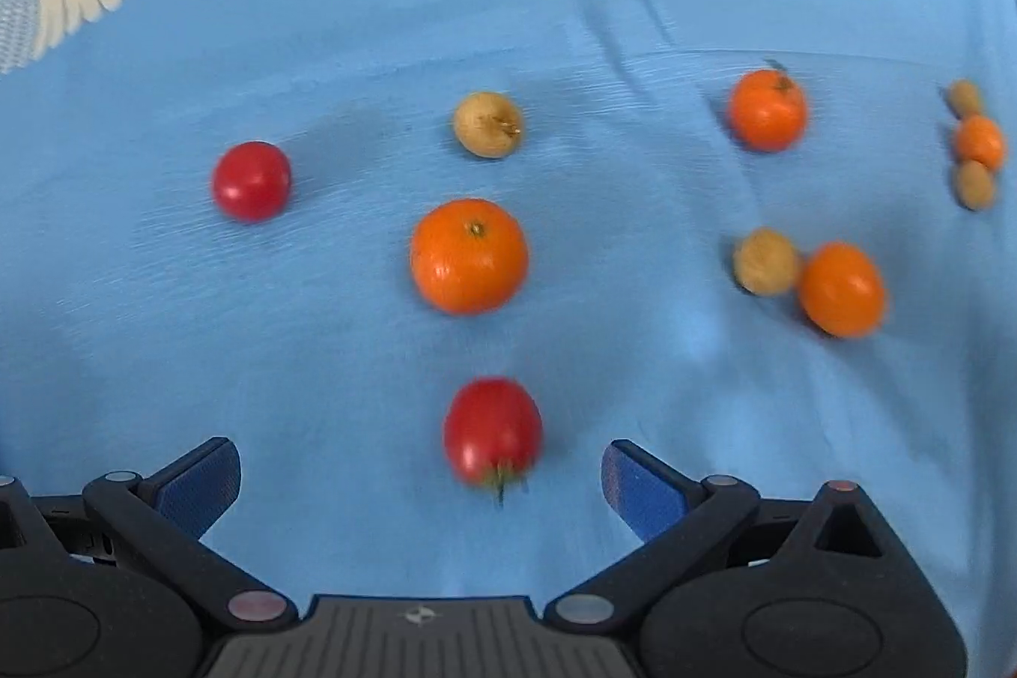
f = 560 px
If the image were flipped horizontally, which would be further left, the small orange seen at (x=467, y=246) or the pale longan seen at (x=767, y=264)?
the pale longan

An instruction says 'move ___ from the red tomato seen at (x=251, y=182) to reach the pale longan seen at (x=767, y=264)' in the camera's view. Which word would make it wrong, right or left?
left

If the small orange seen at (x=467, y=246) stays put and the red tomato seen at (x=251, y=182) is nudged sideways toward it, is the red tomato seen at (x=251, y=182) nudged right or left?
right

